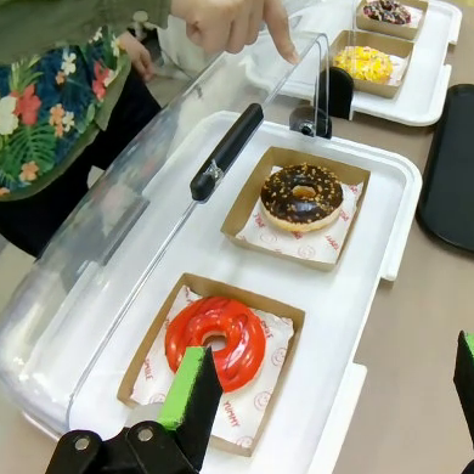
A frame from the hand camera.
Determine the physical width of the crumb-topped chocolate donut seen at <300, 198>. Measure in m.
approximately 0.091 m
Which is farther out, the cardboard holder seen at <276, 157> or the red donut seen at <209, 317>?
the cardboard holder
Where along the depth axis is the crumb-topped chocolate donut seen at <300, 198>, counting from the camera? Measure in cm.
approximately 48.7 cm
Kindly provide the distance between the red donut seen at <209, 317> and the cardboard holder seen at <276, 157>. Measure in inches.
approximately 9.2 in
